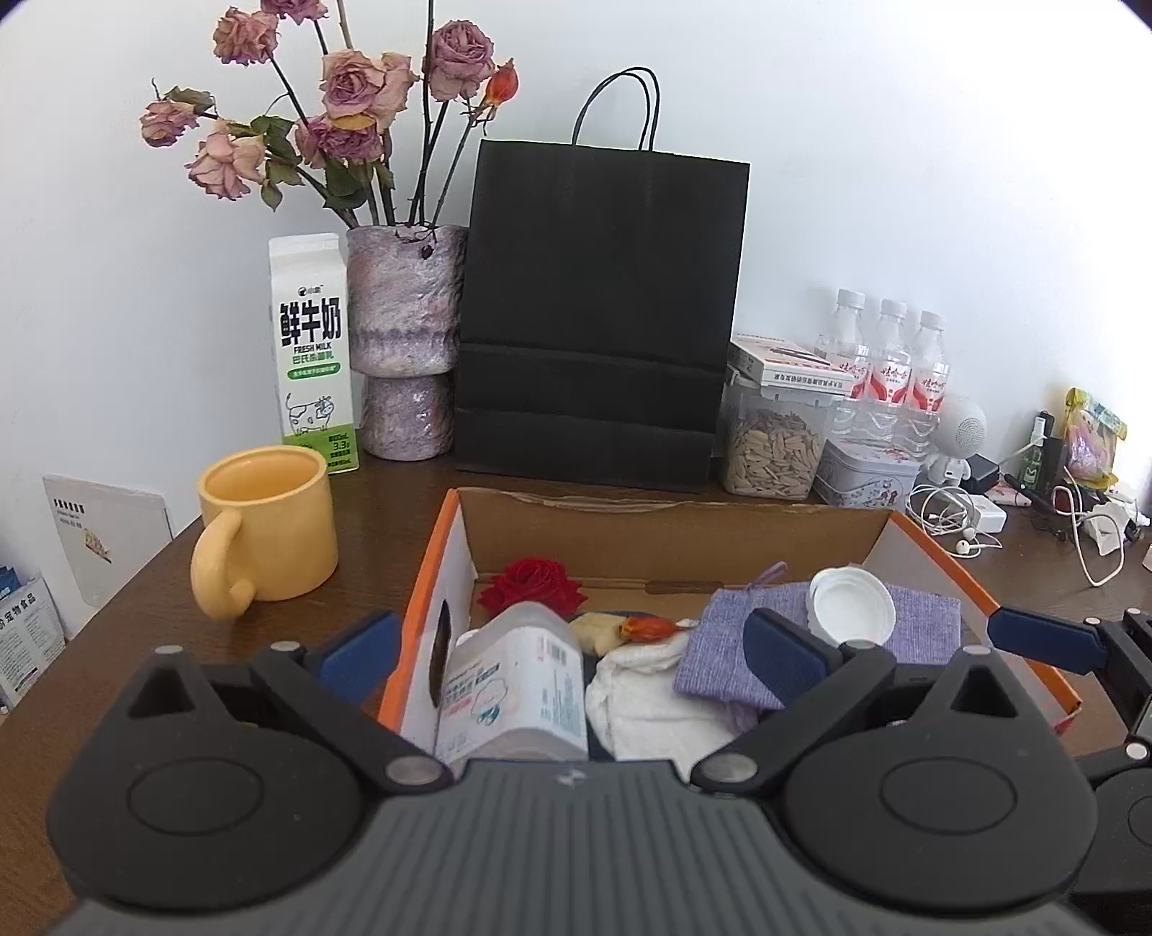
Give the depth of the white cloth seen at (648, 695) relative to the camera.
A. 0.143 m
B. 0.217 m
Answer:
B.
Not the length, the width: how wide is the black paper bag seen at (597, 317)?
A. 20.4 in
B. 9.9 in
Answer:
B.
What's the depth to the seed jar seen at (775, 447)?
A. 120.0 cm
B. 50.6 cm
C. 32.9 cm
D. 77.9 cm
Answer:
B.
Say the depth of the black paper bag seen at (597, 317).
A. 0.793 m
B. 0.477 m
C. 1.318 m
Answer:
B.
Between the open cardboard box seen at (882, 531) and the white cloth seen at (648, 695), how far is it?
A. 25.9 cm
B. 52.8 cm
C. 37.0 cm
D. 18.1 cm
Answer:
A.
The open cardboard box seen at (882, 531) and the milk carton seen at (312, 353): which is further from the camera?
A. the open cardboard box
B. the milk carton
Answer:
B.
